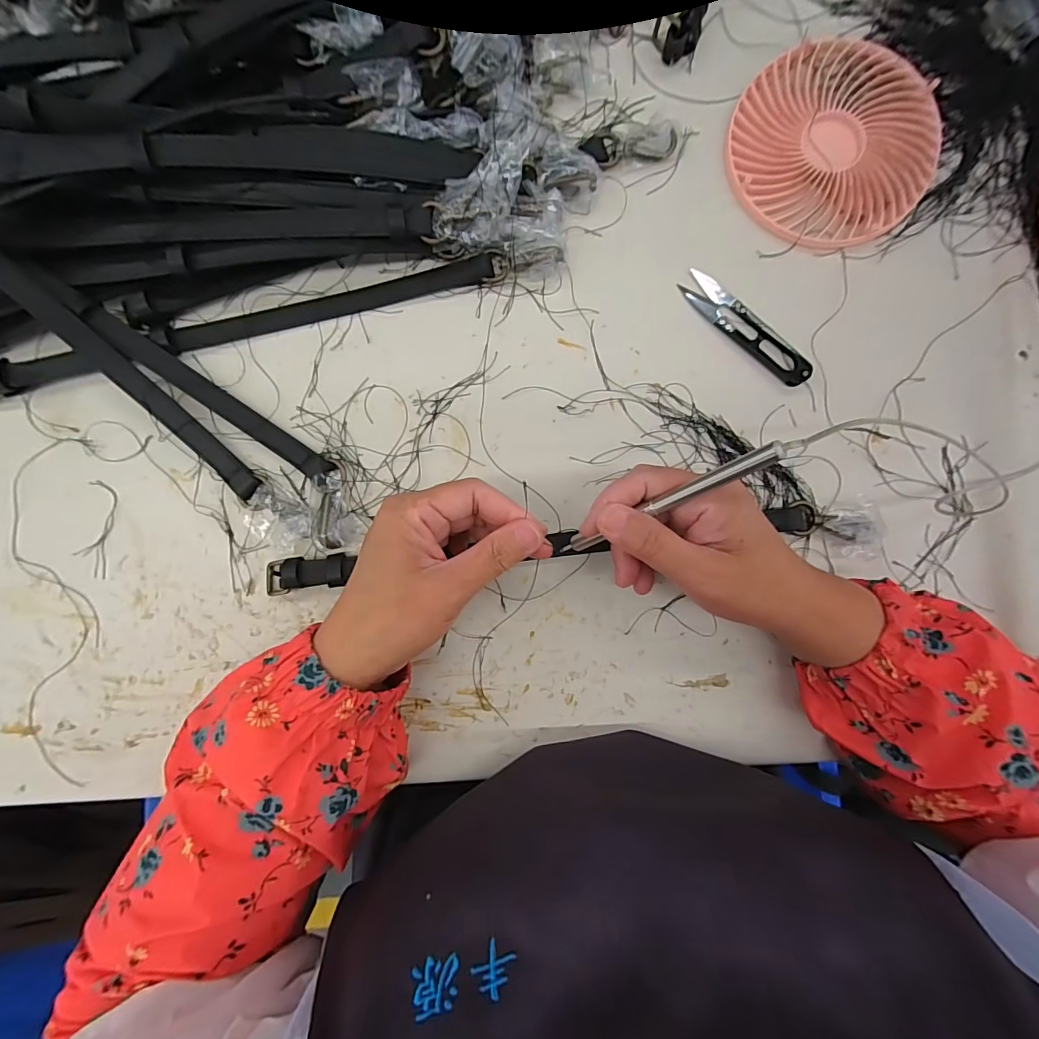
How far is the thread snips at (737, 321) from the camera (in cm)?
29.7
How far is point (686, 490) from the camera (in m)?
0.234
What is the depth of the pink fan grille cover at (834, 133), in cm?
30.4
